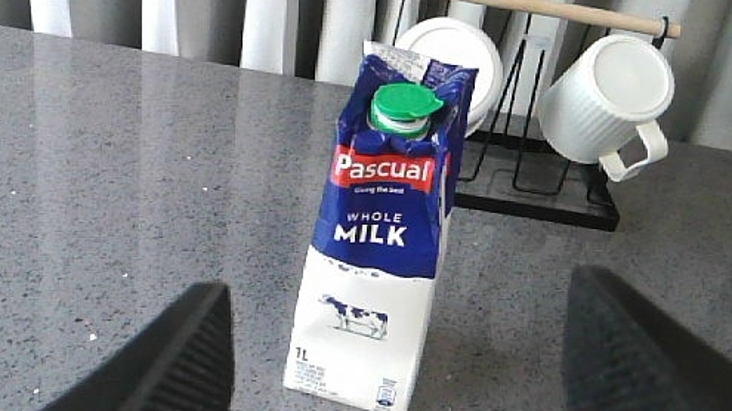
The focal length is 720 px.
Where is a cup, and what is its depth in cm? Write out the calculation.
Position in the image: (611, 96)
Endpoints: (569, 159), (666, 62)
Apparent size = sqrt((666 - 569)**2 + (159 - 62)**2) = 137 px
Physical size ~ 11.6 cm
Depth = focal length * physical size / apparent size = 720 * 11.6 / 137 = 61.0 cm
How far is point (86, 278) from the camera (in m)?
0.482
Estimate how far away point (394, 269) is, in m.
0.371
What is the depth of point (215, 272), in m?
0.509
